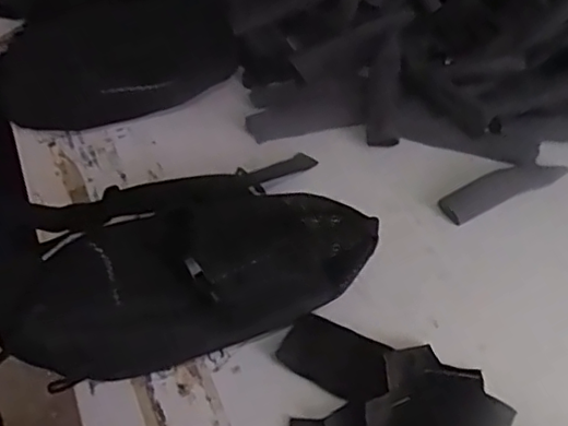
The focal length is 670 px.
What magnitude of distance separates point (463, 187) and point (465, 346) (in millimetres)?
174

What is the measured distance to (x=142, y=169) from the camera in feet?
2.260

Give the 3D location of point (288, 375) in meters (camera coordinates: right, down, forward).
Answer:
(0.004, 0.123, 0.508)

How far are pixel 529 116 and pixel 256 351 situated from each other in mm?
391

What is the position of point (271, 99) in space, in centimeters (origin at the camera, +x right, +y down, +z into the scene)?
(-1.4, -12.7, 75.4)

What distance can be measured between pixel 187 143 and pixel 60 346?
0.288 meters

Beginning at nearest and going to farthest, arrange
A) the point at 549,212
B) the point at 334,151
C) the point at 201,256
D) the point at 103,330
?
the point at 103,330 → the point at 201,256 → the point at 549,212 → the point at 334,151

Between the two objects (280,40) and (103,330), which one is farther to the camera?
(280,40)

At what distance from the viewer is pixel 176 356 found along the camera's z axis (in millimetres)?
497

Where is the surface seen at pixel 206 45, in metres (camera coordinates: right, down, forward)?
(-0.085, -0.185, 0.741)

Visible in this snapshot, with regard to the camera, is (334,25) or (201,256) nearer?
(201,256)

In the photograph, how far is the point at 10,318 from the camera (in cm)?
46.9

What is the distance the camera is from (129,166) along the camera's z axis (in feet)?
2.259

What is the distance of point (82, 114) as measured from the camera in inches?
30.15

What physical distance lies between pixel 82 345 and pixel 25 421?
98.8 cm

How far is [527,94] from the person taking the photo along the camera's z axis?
27.91 inches

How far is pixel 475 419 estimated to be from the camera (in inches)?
18.79

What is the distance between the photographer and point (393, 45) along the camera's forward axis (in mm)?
772

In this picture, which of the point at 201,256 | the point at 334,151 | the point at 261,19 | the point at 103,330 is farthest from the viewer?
the point at 261,19

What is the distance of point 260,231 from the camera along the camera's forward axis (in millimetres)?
524

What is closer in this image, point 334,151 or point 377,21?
point 334,151

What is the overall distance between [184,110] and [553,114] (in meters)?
0.395

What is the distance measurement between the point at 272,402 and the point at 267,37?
436 mm
